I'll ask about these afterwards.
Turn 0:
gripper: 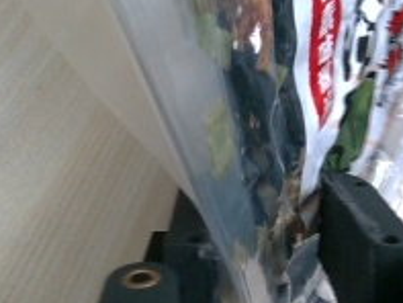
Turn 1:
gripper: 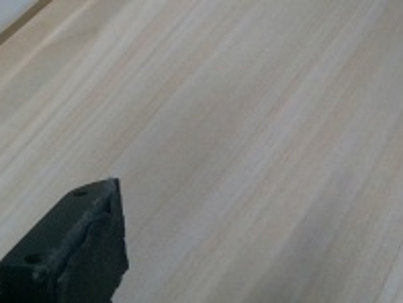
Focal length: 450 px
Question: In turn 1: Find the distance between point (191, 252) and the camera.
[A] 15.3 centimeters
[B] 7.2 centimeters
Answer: A

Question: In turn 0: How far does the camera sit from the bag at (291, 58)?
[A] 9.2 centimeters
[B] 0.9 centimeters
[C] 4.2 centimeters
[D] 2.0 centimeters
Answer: A

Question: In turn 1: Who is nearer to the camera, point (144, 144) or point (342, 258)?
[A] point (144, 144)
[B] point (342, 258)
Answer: B

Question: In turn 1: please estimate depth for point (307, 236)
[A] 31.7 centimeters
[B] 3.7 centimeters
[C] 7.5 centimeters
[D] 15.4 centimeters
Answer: D

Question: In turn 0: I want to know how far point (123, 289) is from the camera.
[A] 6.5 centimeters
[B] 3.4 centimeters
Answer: A

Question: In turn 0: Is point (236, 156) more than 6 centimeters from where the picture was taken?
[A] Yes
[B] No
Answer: A

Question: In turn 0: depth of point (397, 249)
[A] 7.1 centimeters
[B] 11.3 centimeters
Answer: A

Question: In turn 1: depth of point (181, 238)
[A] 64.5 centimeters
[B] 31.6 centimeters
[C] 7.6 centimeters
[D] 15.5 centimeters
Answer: D

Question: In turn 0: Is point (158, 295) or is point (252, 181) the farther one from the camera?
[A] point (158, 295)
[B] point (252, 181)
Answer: B

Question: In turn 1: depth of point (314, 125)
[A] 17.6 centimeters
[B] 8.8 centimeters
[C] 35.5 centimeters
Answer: A

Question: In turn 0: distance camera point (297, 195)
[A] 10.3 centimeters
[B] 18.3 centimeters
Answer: A

